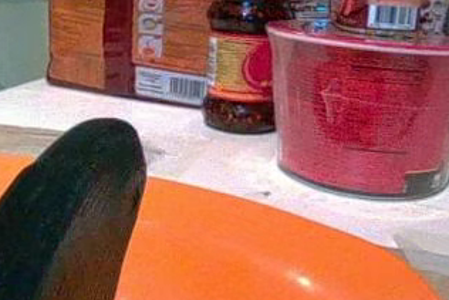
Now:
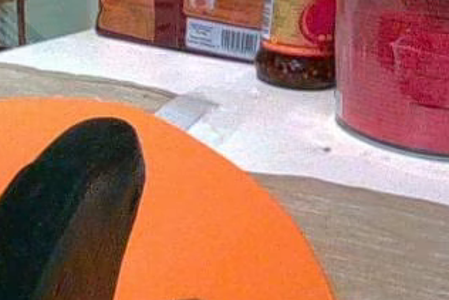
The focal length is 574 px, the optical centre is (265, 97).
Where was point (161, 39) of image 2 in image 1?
[111, 87]
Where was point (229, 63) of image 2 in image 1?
[178, 109]
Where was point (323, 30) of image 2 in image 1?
[265, 77]
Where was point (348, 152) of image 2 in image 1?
[288, 195]
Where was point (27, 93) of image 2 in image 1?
out of view
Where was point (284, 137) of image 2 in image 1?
[226, 183]
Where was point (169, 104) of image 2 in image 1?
hidden
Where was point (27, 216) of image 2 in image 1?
on the gripper
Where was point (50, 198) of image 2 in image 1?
on the gripper
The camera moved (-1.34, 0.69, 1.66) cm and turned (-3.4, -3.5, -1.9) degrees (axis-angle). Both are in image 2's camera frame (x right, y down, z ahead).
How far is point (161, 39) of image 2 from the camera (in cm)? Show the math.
Match in image 1: (111, 87)
Lens distortion: small
With the camera's turn undone = (111, 87) rotated by (3.4, 3.5, 1.9) degrees = (149, 49)
Disparity in x = 149 - 161 = -12 px
Pixels from centre = 149 - 265 = -116 px
Depth = (focal length * move right - pixels from centre * move ahead) / disparity = (574 * (-1.34) - (-116) * 1.66) / (-12) = (-769.16 - (-192.56)) / (-12) = -576.6 / (-12) = 48.1 cm
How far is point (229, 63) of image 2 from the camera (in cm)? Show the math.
Match in image 1: (178, 109)
Lens distortion: small
With the camera's turn undone = (178, 109) rotated by (3.4, 3.5, 1.9) degrees = (214, 73)
Disparity in x = 214 - 229 = -15 px
Pixels from centre = 214 - 265 = -51 px
Depth = (focal length * move right - pixels from centre * move ahead) / disparity = (574 * (-1.34) - (-51) * 1.66) / (-15) = (-769.16 - (-84.66)) / (-15) = -684.5 / (-15) = 45.6 cm
